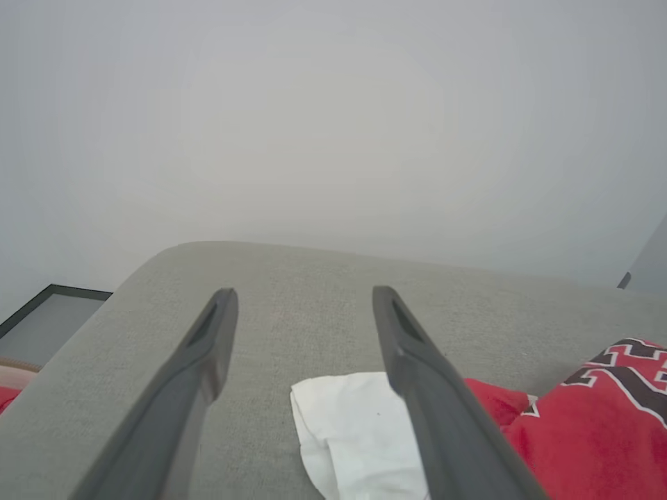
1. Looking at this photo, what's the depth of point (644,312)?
41.1 centimetres
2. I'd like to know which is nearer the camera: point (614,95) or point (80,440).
point (80,440)
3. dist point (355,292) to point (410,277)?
8.0 centimetres
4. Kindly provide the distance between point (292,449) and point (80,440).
15.8 centimetres
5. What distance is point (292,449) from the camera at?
24.9 centimetres
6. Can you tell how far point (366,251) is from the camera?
76.4 centimetres
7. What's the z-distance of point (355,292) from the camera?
40.8 centimetres
